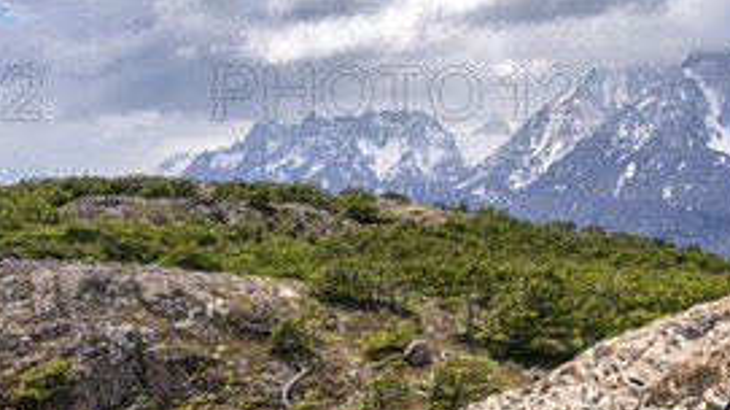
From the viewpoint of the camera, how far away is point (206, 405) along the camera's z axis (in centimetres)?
7254

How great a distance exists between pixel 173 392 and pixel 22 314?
625 inches

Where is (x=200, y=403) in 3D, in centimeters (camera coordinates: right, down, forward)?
(-1251, 1534, 7292)

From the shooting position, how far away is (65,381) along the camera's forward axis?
70.5m

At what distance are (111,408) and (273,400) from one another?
11996 mm

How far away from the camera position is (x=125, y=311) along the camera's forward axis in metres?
82.3

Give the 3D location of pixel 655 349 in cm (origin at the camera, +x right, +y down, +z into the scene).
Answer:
(1213, 599, 3763)

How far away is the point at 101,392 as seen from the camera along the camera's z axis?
72.7 m

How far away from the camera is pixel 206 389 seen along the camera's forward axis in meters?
75.3

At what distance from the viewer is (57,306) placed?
82.7 meters

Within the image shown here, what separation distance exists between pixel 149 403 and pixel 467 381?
2583 cm

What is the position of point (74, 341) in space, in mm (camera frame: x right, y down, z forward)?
(-22790, 10963, 76700)

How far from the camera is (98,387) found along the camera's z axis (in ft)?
239

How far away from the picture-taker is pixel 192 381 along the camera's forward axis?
76.1 m

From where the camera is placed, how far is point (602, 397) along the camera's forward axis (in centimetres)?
3686
